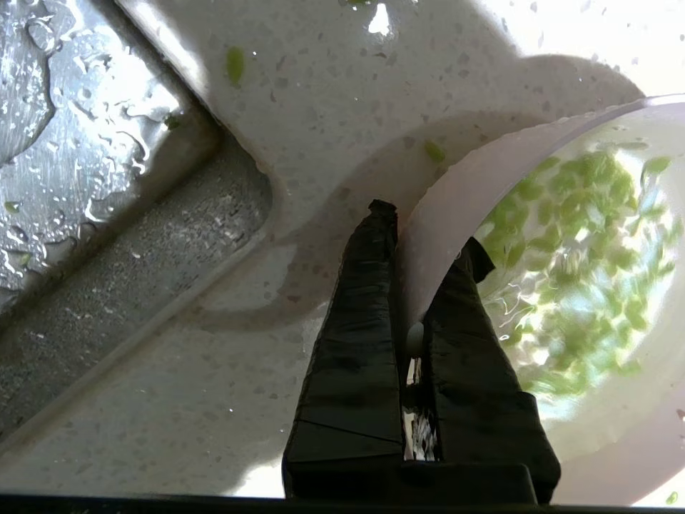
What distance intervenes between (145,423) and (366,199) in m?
0.107

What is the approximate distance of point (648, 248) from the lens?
163mm

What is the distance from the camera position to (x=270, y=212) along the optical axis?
5.82 inches

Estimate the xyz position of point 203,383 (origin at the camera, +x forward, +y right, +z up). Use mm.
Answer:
(161, -48, -44)

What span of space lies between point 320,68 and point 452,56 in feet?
0.143

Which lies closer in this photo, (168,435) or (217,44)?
(217,44)

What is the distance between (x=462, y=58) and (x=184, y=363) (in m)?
0.135

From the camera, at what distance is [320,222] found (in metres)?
0.153

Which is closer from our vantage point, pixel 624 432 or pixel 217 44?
pixel 217 44

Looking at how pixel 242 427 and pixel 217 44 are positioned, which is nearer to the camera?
pixel 217 44

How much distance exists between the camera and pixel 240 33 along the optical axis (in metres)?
0.129

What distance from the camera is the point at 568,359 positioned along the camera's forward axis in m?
0.170

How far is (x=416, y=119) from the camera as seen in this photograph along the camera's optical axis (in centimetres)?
15.1

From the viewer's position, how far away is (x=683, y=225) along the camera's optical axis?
0.161 metres

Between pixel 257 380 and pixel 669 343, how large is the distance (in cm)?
15.8

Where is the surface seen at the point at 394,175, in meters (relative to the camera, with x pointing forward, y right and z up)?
(0.156, 0.018, 0.027)

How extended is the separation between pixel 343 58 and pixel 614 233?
0.359ft

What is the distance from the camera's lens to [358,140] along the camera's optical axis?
0.148m

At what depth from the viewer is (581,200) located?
0.154 meters

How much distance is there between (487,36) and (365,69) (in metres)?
0.043

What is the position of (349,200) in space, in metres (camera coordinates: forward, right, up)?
(0.154, 0.002, 0.019)
